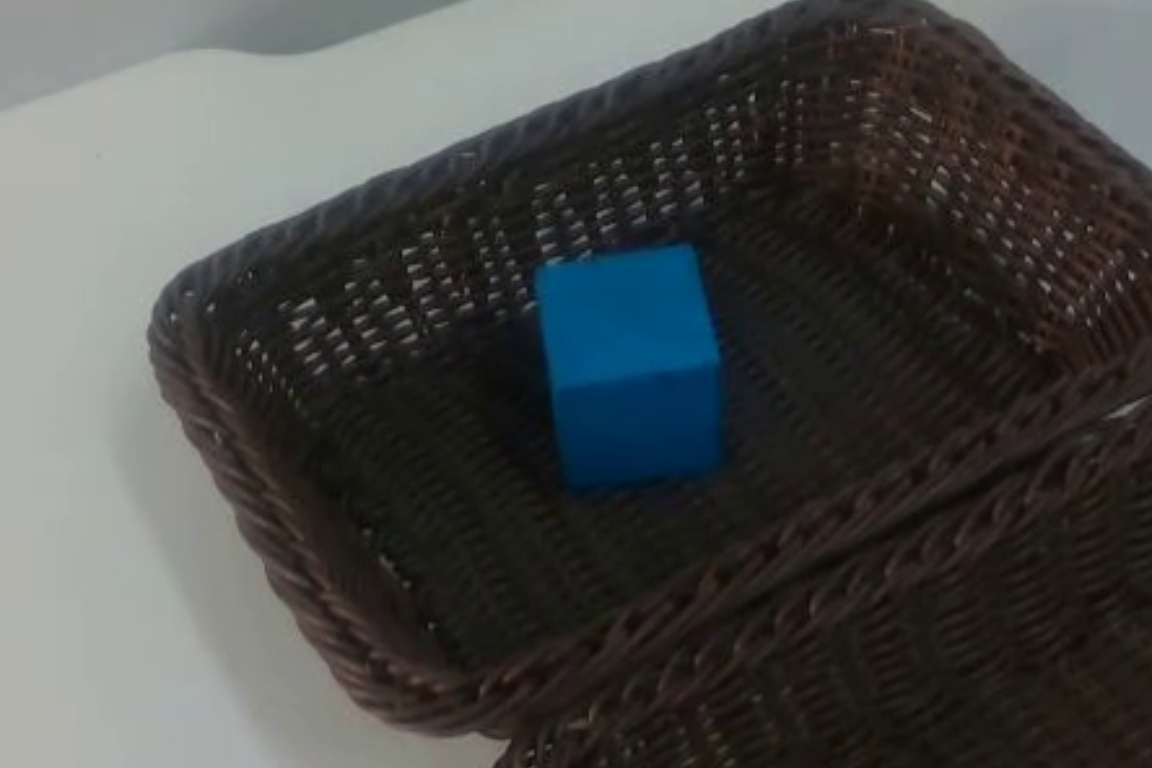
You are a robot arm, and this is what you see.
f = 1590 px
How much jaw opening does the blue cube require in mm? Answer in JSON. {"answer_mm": 50}
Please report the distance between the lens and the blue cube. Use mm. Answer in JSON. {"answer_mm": 461}
